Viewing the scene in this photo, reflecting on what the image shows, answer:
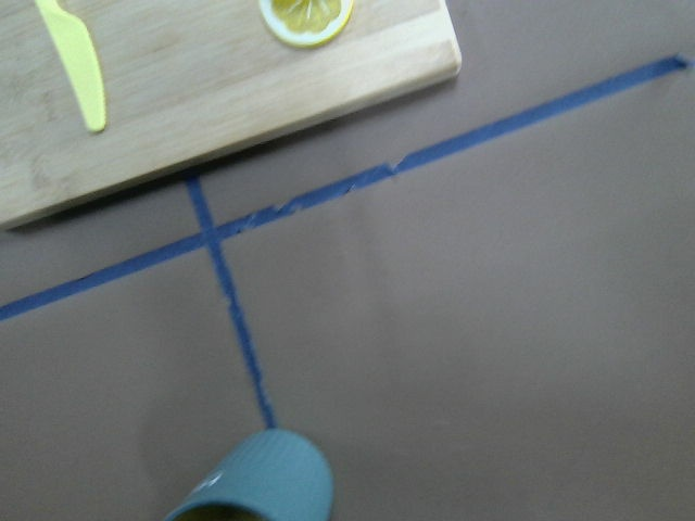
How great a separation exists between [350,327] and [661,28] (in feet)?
0.875

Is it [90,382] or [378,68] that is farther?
[90,382]

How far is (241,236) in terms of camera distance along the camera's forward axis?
1.096 ft

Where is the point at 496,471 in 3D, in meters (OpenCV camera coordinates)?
(0.095, 0.136, 0.321)

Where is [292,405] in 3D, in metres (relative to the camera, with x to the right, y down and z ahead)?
(-0.037, 0.098, 0.334)

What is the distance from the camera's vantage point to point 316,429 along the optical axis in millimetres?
333

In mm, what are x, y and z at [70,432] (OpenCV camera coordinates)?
(-195, 121, 350)

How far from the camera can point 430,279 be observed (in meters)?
0.323

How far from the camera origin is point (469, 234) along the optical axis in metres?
0.320

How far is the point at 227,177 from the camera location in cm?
33.4

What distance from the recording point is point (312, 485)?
290mm

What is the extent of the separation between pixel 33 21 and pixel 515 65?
0.314 metres

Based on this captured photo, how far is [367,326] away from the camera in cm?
32.8

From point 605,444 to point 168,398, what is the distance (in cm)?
28.5

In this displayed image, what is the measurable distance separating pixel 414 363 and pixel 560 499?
0.411 ft

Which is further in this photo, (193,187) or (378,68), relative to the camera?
(193,187)

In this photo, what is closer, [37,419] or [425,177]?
[425,177]

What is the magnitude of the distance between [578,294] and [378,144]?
0.157 m

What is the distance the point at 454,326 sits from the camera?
1.057 feet

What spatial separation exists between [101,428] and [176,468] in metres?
0.060

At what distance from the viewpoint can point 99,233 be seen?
34.4 cm
